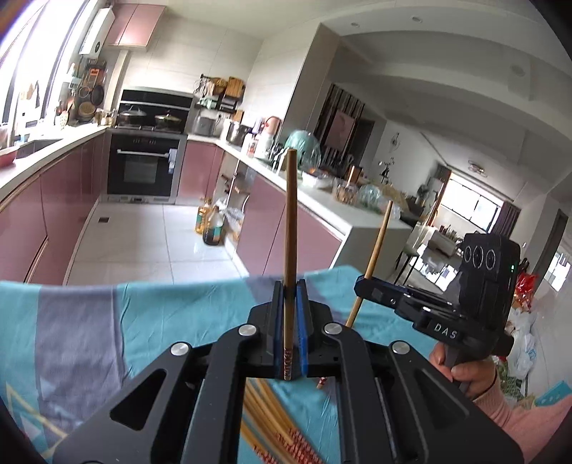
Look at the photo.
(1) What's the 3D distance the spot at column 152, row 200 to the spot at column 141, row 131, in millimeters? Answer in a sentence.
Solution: Measured in 3D, the distance from the spot at column 152, row 200 to the spot at column 141, row 131 is 766 millimeters.
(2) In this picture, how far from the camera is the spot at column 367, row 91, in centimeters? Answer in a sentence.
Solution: Along the camera's viewing axis, the spot at column 367, row 91 is 305.9 centimeters out.
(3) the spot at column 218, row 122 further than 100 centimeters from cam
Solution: yes
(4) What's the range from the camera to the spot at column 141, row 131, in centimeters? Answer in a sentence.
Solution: Along the camera's viewing axis, the spot at column 141, row 131 is 161.2 centimeters out.
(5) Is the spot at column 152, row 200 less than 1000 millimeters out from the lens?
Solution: no
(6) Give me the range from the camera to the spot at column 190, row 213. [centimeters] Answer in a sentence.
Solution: Relative to the camera, the spot at column 190, row 213 sits at a depth of 216.9 centimeters.
